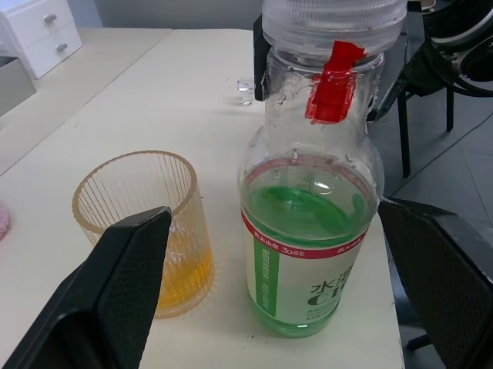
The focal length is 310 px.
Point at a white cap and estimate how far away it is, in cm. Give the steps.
Location: (302, 26)
Edges: (263, 27), (400, 27)
Span in pixels = 400 - 263 = 137 px
True span: about 3.9 cm
Distance from the camera = focal length * true span / span in pixels = 310 * 3.9 / 137 = 8.8 cm
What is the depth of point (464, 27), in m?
0.227
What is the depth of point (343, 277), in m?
0.154
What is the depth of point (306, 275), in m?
0.140
